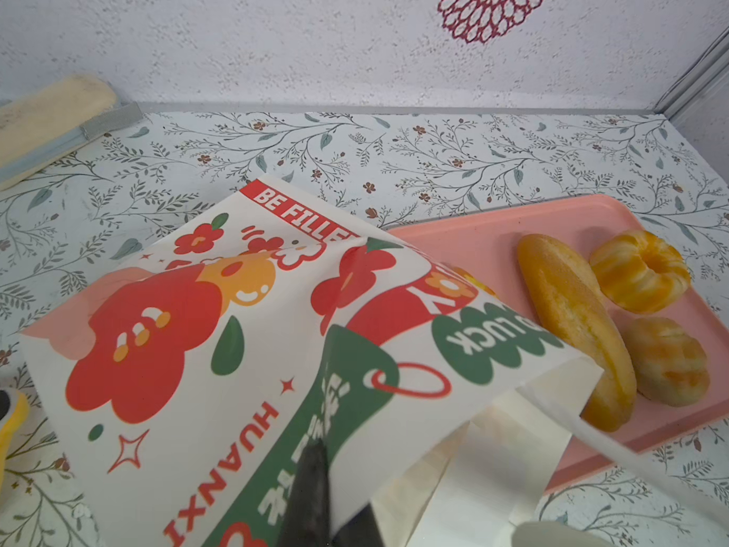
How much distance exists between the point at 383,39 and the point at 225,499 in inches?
21.56

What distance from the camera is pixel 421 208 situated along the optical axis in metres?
0.468

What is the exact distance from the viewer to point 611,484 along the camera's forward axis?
1.156 feet

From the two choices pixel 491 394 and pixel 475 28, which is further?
pixel 475 28

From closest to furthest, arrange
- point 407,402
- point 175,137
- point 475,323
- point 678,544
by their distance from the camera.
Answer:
point 407,402 → point 475,323 → point 678,544 → point 175,137

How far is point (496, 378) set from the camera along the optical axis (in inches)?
3.67

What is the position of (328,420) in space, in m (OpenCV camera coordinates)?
(-0.010, 0.034, 0.088)

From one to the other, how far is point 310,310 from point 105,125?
429 millimetres

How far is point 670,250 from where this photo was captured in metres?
0.454

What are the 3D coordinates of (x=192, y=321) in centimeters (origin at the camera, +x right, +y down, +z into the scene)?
(-7.5, 1.9, 14.7)

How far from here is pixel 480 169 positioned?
0.529 metres

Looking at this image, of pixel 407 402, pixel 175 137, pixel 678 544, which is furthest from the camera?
pixel 175 137

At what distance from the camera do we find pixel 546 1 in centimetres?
52.1

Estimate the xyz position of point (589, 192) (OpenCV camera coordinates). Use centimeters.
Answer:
(32.4, -11.1, 55.4)

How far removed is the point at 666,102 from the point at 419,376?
918 mm

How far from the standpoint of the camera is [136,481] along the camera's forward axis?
0.112 m

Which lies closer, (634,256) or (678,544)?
(678,544)

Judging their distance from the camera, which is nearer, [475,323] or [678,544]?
[475,323]

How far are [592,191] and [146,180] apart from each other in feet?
2.012

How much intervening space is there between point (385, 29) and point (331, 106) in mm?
120

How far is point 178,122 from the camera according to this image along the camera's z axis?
0.446 m

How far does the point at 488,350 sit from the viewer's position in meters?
0.101

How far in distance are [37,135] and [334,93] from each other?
384 millimetres
